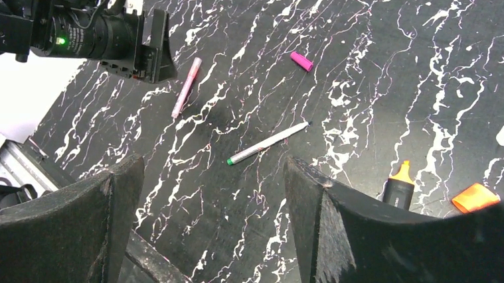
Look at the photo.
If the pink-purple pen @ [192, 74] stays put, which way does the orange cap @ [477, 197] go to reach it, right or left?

left

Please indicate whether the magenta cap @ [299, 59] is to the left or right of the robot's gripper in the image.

right

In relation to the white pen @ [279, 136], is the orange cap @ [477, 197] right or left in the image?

right

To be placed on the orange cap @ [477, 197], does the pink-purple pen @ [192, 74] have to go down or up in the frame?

down

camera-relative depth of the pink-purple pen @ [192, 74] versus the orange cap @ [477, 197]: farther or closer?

farther

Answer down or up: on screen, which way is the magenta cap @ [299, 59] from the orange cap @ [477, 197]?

up

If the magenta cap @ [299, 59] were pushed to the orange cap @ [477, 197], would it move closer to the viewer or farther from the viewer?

closer

